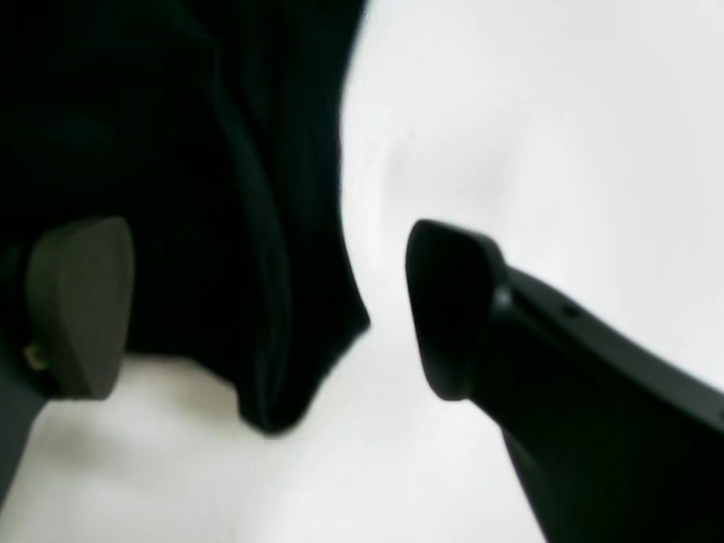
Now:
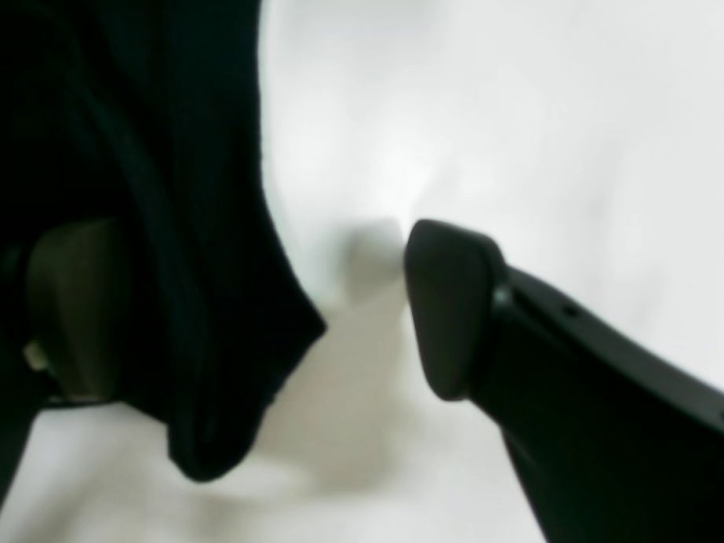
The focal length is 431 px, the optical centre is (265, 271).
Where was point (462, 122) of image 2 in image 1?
[447, 186]
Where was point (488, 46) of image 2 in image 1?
[468, 137]
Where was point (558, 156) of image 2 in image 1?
[506, 218]
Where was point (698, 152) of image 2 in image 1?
[595, 227]
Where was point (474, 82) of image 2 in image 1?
[457, 160]
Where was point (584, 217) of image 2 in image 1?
[520, 262]
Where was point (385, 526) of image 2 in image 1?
[364, 480]
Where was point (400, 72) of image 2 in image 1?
[409, 146]
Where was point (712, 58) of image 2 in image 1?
[608, 166]
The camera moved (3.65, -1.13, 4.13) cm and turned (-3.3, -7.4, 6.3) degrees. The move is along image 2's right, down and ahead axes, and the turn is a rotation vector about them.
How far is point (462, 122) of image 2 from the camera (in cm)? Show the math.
Same point in image 1: (447, 186)
Lens distortion: small
With the camera's turn undone = (447, 186) rotated by (3.3, 7.4, -6.3) degrees = (507, 129)
Shift in x = 507 - 462 = 45 px
Pixels from centre = 507 - 265 = 242 px
Depth = (focal length · move right - pixels from centre · move ahead) / shift = (431 · 3.65 - 242 · 4.13) / 45 = (1573.15 - 999.46) / 45 = 573.69 / 45 = 12.7 cm
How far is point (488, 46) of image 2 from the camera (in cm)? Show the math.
Same point in image 1: (468, 137)
Lens distortion: small
With the camera's turn undone = (468, 137) rotated by (3.3, 7.4, -6.3) degrees = (527, 71)
Shift in x = 527 - 488 = 39 px
Pixels from centre = 527 - 265 = 262 px
Depth = (focal length · move right - pixels from centre · move ahead) / shift = (431 · 3.65 - 262 · 4.13) / 39 = (1573.15 - 1082.06) / 39 = 491.09 / 39 = 12.6 cm
